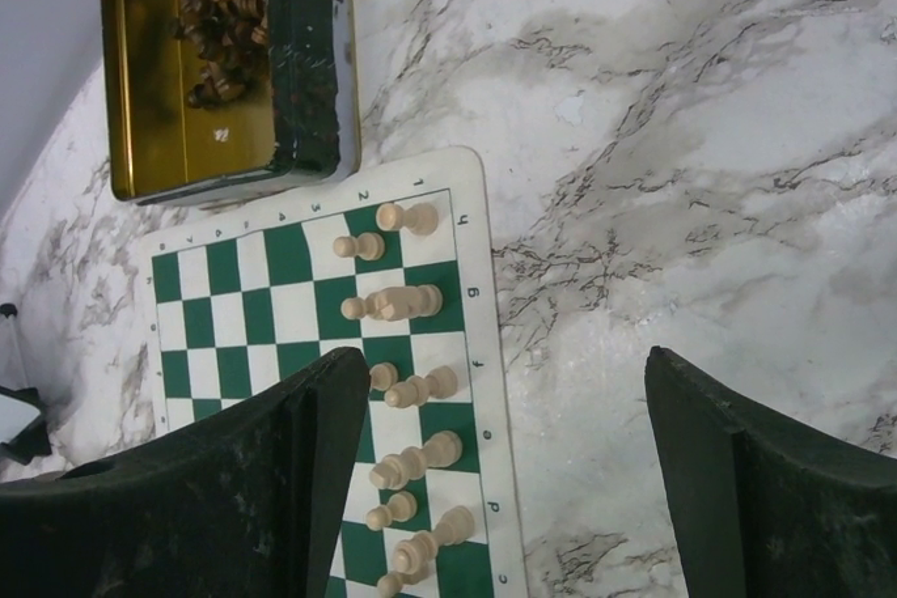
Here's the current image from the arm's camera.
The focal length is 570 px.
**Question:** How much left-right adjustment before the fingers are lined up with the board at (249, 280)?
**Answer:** left: 0.179 metres

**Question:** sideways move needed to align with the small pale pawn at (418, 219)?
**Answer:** left: 0.049 metres

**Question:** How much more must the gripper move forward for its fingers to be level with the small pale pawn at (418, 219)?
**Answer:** 0.134 metres

